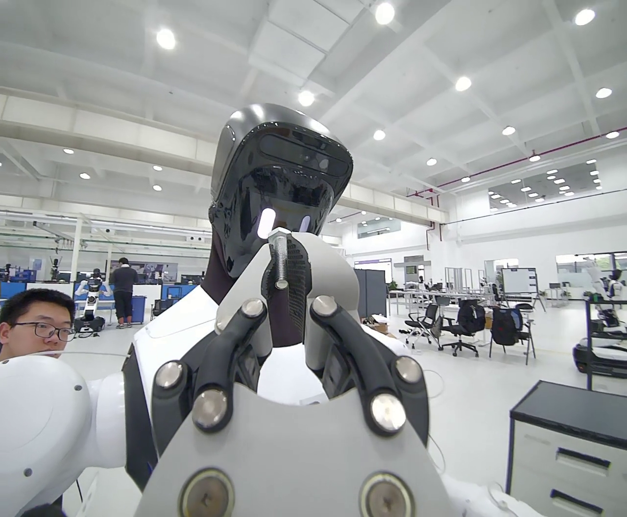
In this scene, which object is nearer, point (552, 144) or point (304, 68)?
point (304, 68)

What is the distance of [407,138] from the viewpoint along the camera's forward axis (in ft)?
15.997

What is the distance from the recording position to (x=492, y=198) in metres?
6.526

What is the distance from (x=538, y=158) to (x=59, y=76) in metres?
9.606

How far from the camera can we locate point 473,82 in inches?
137.72

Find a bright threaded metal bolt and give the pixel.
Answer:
(280, 262)

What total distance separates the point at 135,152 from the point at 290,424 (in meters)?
5.343

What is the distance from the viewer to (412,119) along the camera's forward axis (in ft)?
14.271

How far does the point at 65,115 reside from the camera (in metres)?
3.562

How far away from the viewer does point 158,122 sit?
14.338 feet

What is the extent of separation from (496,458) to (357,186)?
5.800 meters

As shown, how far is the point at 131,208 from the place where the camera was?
20.657 feet

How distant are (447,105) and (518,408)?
490.7cm

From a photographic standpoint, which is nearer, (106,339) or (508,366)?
(508,366)

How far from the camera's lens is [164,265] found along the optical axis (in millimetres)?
6240

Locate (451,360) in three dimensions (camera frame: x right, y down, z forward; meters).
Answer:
(2.322, 1.738, 3.522)

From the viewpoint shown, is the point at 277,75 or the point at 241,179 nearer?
the point at 241,179

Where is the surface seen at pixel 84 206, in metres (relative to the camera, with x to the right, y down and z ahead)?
(-5.707, -1.128, 5.937)
